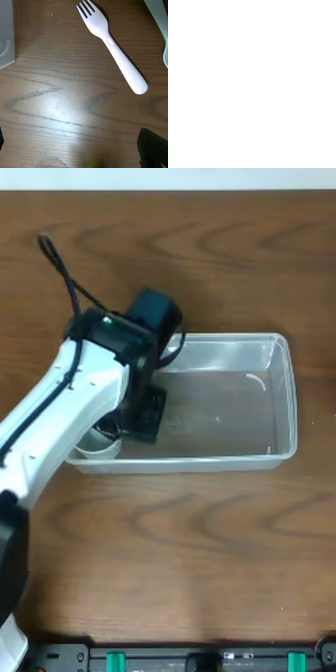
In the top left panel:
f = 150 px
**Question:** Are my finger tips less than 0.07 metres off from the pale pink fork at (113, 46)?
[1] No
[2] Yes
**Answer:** 1

